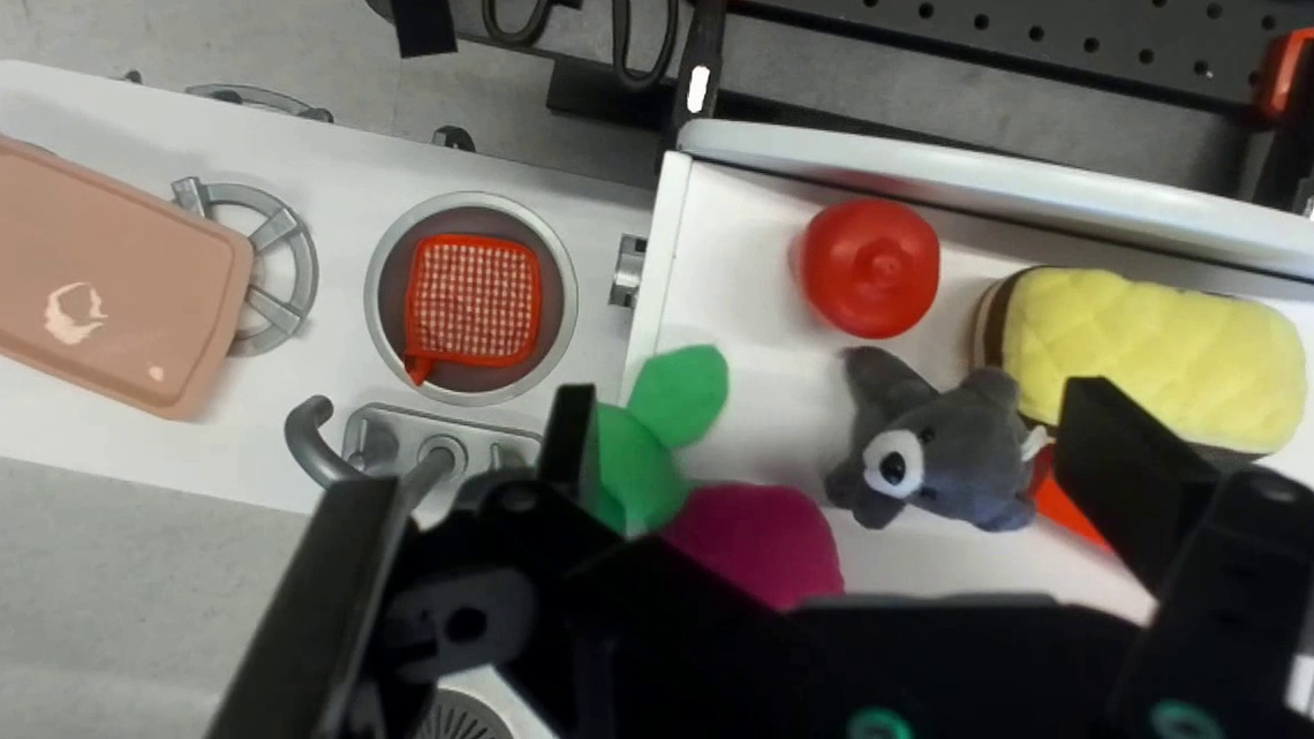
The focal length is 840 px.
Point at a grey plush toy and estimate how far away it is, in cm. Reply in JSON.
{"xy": [938, 455], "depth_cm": 22.8}
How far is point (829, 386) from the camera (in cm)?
27.8
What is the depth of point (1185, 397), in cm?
22.7
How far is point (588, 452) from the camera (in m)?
0.136
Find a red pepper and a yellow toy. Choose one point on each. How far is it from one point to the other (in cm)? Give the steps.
Red pepper: at (871, 268), depth ≈ 22.7 cm
Yellow toy: at (1154, 357), depth ≈ 22.7 cm
Offset in the image plane ≈ 7.9 cm
Depth offset = 22.7 - 22.7 = 0.0 cm
Distance = sqrt(offset in the image plane^2 + depth offset^2) = sqrt(7.9^2 + 0.0^2) = 7.9 cm
